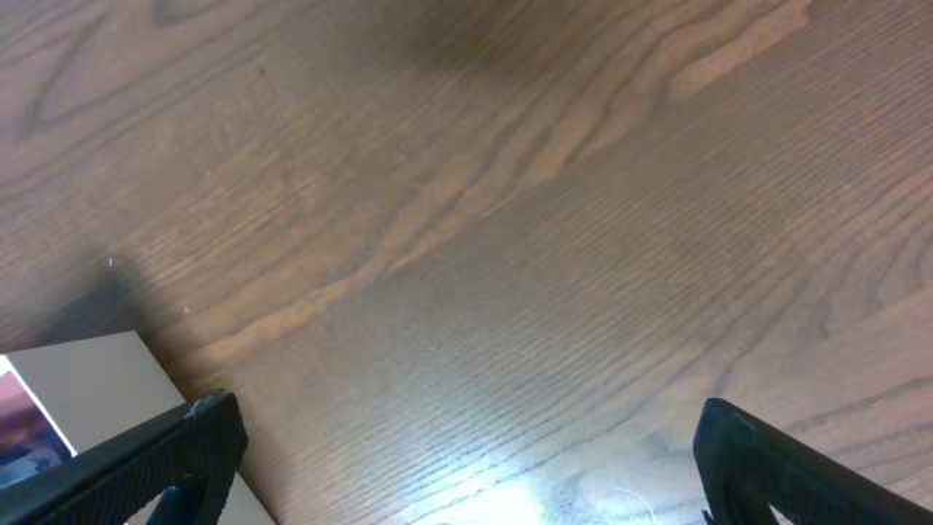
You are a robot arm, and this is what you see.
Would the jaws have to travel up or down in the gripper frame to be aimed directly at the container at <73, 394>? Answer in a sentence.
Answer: In the end effector's frame, pointing straight at the container at <73, 394> requires the gripper to move down.
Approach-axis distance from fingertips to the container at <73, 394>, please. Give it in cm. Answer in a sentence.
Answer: The axial distance from the jaws to the container at <73, 394> is 14.7 centimeters.
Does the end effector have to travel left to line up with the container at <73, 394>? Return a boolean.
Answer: True
